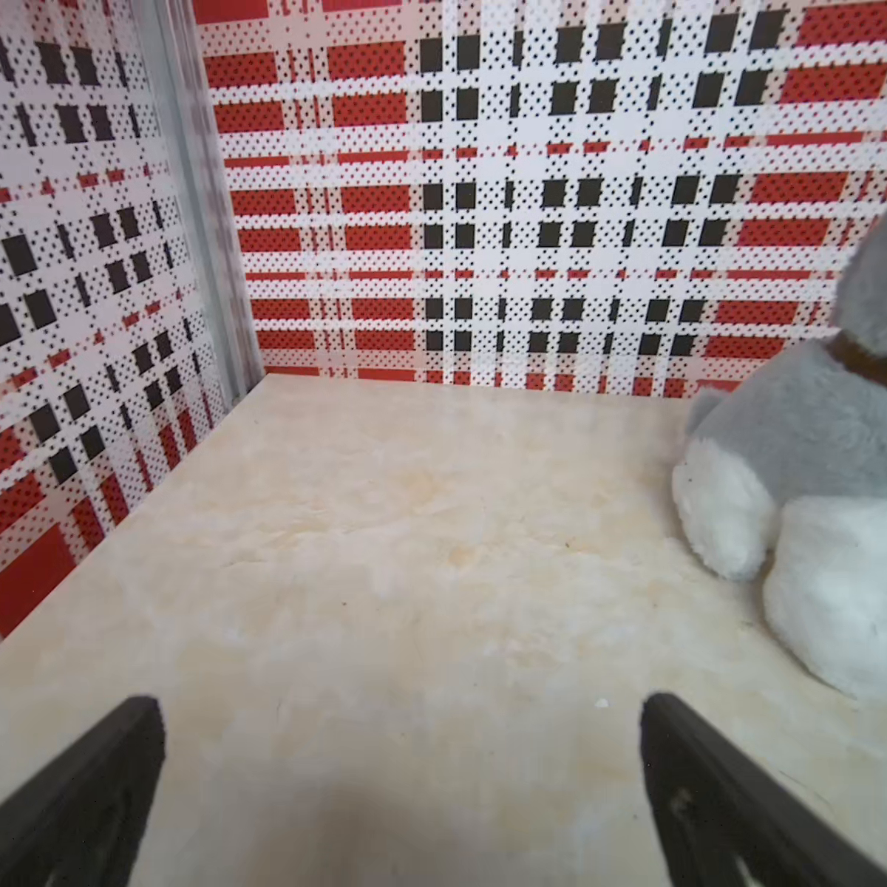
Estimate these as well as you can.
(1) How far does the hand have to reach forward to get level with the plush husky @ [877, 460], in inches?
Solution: 5.1
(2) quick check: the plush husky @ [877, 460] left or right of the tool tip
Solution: right
